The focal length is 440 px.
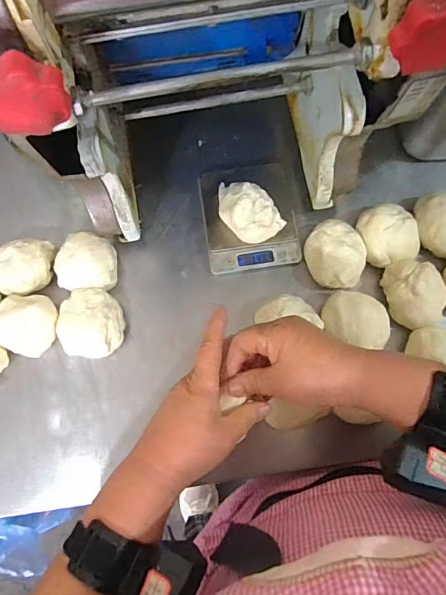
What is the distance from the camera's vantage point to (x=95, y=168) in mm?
357

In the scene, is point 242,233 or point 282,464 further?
point 282,464

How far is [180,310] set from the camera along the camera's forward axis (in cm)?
50.2

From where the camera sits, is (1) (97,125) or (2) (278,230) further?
(2) (278,230)

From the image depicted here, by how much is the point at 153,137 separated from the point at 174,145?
0.03m

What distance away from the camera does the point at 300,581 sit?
23.4cm

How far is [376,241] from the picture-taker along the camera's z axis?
48.3cm

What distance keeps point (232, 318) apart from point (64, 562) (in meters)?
0.29

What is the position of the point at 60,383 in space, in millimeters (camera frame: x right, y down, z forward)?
(-179, 95, 488)

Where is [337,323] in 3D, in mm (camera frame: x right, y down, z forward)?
(119, 27, 460)

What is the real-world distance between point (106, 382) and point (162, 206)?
0.22 meters

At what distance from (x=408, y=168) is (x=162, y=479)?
451 millimetres

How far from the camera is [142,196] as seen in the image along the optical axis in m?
0.54

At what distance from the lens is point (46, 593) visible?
0.30 metres

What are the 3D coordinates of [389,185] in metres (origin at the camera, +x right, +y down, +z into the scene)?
(0.209, -0.140, 0.553)

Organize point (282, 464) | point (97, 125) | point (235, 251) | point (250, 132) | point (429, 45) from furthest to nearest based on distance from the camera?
point (282, 464)
point (250, 132)
point (235, 251)
point (97, 125)
point (429, 45)

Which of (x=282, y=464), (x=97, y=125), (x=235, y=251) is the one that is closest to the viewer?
(x=97, y=125)

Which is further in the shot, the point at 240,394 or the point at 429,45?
the point at 240,394

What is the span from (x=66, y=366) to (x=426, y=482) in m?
0.37

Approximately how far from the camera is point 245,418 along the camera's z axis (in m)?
0.38

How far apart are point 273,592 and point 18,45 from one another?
0.31 meters

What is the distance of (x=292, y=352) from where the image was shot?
0.34 m

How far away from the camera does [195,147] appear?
1.814 ft
